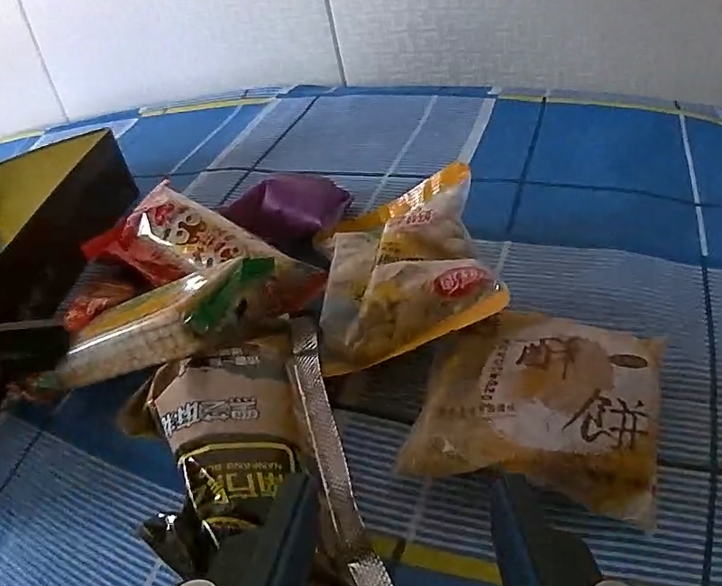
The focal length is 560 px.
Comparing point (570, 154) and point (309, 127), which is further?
point (309, 127)

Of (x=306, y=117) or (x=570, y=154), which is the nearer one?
(x=570, y=154)

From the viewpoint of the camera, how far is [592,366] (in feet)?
0.539

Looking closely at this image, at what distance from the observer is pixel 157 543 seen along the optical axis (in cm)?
15.1

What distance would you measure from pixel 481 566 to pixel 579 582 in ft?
0.267

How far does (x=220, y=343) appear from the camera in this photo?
7.72 inches

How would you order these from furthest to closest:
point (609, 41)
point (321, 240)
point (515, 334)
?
point (609, 41) > point (321, 240) > point (515, 334)

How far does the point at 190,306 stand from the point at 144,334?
2.3 centimetres

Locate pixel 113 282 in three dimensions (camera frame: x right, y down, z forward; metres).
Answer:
(-0.138, -0.008, 0.287)

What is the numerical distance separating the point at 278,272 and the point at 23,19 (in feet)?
1.918

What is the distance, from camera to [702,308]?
0.198 meters

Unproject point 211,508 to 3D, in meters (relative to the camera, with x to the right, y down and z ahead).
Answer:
(-0.044, 0.061, 0.147)

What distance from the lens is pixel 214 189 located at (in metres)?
0.347

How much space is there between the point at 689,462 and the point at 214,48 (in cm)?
51.3

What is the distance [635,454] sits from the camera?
0.139m

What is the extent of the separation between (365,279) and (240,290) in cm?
4.8

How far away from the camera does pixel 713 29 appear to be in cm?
32.0

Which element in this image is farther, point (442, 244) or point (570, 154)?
point (570, 154)

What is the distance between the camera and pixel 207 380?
18.2cm

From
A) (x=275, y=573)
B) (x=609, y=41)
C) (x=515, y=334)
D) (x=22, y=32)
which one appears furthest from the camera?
(x=22, y=32)

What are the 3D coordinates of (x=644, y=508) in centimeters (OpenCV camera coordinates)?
(8.0, 6.0, 13.3)

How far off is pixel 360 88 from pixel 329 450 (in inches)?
12.91

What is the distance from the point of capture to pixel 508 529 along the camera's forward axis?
93mm
